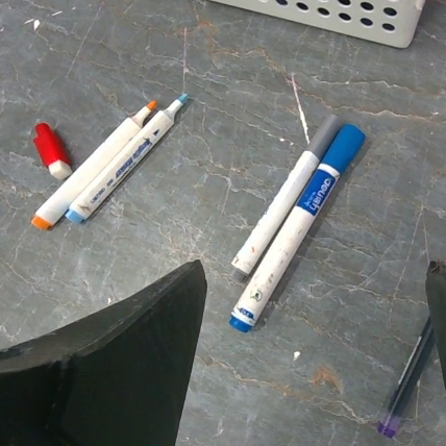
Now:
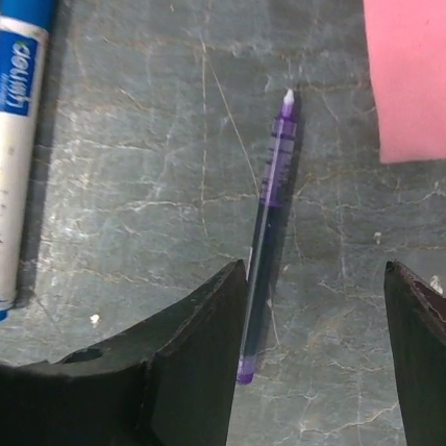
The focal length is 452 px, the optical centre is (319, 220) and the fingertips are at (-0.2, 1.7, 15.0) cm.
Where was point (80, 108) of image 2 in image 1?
[339, 221]
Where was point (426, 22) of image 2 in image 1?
out of view
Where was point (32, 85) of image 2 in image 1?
[323, 201]
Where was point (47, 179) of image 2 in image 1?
[303, 255]
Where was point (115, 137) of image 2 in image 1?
[353, 242]
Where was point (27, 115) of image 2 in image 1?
[314, 215]
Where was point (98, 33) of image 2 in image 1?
[364, 184]
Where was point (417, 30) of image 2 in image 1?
out of view
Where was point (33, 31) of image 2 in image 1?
[336, 174]
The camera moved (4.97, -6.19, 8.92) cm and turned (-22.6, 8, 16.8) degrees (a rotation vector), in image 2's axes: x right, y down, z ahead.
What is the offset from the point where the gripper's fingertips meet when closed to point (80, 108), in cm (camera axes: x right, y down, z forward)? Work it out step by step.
Match in image 1: (339, 221)
Lens distortion: small
With the camera's turn undone = (339, 221) rotated by (22.6, -8, -16.8) degrees = (246, 38)
Parallax in x = 246 - 80 = 166 px
Pixels from centre = 246 - 319 = -73 px
Depth = (focal length * move right - pixels from centre * move ahead) / parallax = (452 * 4.97 - (-73) * 8.92) / 166 = (2246.44 - (-651.16)) / 166 = 2897.6 / 166 = 17.5 cm
Right of the camera = (x - centre x) * depth / focal length = (80 - 319) * 17.5 / 452 = -9.3 cm
Down from the camera = (y - centre y) * depth / focal length = (108 - 220) * 17.5 / 452 = -4.3 cm
From the fingertips = (right, down, depth) - fingertips = (-9.3, -4.3, 17.5) - (-0.2, 1.7, 15.0) = (-9.1, -6.0, 2.5) cm
Between the fingers? no
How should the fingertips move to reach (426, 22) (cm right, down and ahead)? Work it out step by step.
Match in image 1: out of view, so can't triangulate
Estimated depth ≈ 15.3 cm
Right of the camera = (x - centre x) * depth / focal length = (426 - 319) * 15.3 / 452 = 3.6 cm
Down from the camera = (y - centre y) * depth / focal length = (22 - 220) * 15.3 / 452 = -6.7 cm
From the fingertips = (right, down, depth) - fingertips = (3.6, -6.7, 15.3) - (-0.2, 1.7, 15.0) = (3.8, -8.4, 0.3) cm
Between the fingers? no
